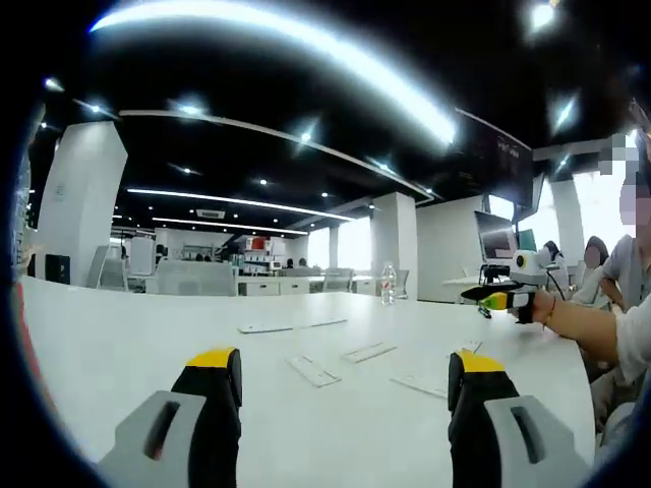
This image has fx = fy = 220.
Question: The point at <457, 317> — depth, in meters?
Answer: about 0.560 meters

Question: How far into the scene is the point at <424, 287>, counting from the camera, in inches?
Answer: about 199.5 inches

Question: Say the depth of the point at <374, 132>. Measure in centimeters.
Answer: about 272.6 centimeters

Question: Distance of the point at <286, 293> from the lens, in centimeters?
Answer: about 247.0 centimeters

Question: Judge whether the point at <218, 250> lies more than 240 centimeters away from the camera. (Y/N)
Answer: Y

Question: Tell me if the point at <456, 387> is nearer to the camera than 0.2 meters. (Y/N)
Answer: Y

